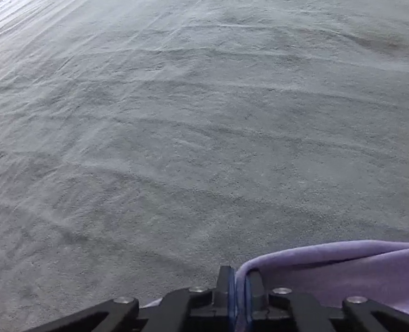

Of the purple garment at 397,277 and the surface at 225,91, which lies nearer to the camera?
purple garment at 397,277
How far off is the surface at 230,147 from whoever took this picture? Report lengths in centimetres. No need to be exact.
26
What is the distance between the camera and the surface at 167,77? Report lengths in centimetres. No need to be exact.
34
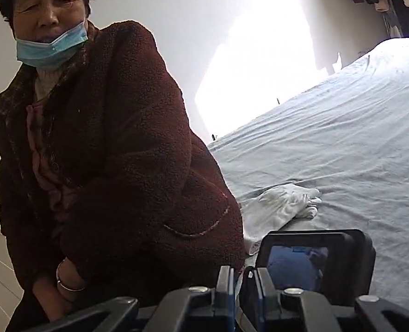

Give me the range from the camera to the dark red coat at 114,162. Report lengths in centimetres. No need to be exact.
53
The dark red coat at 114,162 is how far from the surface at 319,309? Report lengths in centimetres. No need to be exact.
48
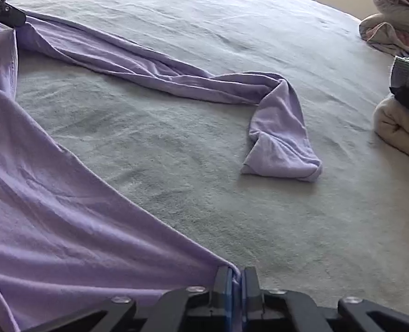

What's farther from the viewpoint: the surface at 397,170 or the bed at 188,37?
bed at 188,37
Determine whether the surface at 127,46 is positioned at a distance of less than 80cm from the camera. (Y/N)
Y
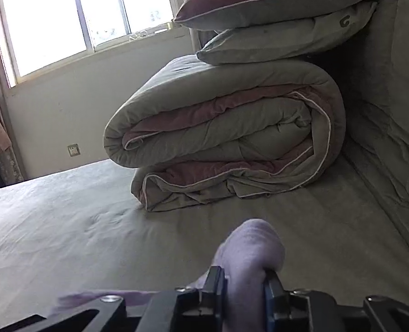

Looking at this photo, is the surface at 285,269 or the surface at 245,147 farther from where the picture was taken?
surface at 245,147
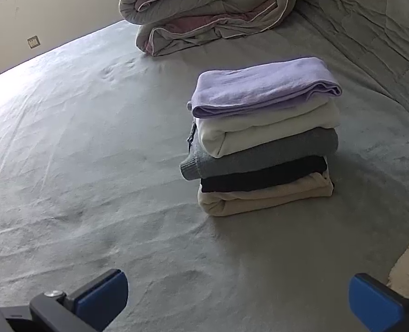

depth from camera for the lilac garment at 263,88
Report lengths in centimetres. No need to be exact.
39
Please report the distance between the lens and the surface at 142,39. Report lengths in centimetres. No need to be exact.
101
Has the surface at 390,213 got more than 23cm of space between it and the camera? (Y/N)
Y
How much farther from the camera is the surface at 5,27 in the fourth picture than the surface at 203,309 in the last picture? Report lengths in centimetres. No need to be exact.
182
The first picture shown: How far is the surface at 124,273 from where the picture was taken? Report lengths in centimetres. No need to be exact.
20
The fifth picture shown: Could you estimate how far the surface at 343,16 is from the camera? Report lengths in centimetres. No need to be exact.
76
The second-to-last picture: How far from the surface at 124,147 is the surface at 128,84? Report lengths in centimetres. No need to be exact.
166
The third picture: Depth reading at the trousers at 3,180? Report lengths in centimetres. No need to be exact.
17
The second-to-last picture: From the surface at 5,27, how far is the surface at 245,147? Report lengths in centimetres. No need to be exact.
249
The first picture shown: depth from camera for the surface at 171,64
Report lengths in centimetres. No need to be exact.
36
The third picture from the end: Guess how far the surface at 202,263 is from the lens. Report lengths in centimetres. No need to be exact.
16
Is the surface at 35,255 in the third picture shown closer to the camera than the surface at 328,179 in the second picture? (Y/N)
Y
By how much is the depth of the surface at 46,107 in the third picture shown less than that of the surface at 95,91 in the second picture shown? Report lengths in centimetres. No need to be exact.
28
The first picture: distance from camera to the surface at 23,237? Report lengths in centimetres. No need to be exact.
24
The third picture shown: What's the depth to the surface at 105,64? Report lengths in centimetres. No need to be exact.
35
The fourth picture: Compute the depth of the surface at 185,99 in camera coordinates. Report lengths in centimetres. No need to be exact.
69
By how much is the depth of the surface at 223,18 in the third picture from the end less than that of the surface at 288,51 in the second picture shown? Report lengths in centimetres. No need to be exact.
151
